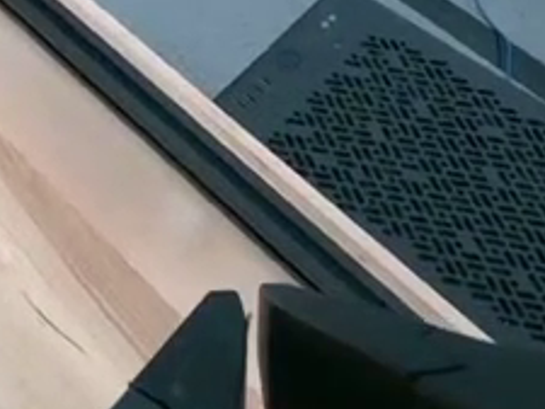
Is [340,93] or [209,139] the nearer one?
[209,139]

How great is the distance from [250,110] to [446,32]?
0.91 metres

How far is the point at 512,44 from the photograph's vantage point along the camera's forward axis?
1.54 m

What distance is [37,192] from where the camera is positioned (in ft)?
1.27

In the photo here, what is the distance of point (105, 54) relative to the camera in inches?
16.30

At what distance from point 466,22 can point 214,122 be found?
126.2 centimetres

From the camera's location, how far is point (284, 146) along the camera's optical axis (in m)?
0.72

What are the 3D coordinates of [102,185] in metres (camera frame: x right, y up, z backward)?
(-0.087, 0.010, -0.392)

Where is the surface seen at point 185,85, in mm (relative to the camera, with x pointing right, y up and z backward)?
(-48, 64, -418)

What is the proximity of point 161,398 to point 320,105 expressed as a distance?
68.6 centimetres

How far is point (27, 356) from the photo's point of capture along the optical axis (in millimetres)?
347

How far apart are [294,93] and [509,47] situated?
91.7 centimetres

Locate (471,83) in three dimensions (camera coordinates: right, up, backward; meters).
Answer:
(0.187, 0.117, -0.775)

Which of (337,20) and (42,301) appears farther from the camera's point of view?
(337,20)

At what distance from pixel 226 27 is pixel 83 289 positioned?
1199 mm

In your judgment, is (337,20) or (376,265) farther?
(337,20)

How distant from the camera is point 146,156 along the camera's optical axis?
1.318ft

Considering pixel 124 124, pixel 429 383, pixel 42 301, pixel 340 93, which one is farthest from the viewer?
pixel 340 93

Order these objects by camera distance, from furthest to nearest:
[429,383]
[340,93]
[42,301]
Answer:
[340,93] > [42,301] > [429,383]

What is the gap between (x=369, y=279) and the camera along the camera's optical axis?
365mm

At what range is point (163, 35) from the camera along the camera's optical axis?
1479 mm

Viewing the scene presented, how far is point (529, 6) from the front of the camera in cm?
159.4

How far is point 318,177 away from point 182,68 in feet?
2.61
